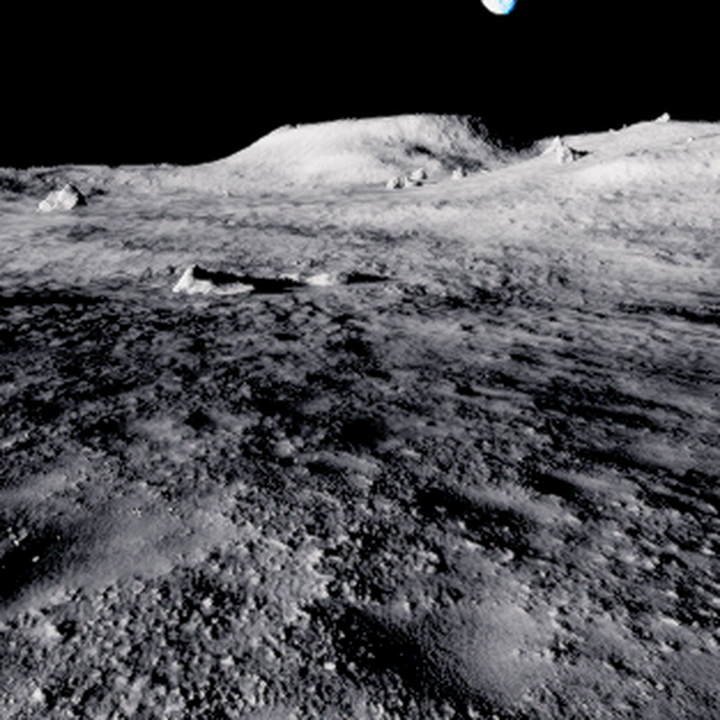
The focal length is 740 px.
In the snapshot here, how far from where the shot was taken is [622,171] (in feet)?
233

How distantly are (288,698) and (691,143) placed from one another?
8522 centimetres

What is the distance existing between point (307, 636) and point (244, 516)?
177 cm

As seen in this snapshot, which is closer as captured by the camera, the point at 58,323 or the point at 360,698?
the point at 360,698

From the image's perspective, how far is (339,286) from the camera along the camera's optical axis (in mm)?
34848

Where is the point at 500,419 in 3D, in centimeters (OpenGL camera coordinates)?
(161, -64, -909)

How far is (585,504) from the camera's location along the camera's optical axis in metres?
6.12

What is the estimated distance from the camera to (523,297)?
30.3 m

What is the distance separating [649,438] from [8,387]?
27.3 feet

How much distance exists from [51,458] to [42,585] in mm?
2706

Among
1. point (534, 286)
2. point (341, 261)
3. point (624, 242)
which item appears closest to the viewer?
point (534, 286)

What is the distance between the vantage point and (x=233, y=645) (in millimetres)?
4052

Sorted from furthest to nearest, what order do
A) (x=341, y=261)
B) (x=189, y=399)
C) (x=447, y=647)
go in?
(x=341, y=261) > (x=189, y=399) > (x=447, y=647)

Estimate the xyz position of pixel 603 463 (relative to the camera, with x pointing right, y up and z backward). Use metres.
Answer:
(2.21, -0.89, -7.27)

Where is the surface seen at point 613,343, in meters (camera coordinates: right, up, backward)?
(5.64, 0.50, -17.37)

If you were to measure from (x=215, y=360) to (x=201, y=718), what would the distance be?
10.1m

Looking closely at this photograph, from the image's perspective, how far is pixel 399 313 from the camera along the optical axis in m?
23.8

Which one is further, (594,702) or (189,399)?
(189,399)

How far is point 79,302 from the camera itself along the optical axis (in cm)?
2606

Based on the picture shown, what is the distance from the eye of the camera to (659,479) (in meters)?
6.80

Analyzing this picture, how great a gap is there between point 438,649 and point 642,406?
6821 millimetres

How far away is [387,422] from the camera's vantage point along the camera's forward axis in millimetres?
8930

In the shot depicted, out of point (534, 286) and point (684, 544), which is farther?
point (534, 286)
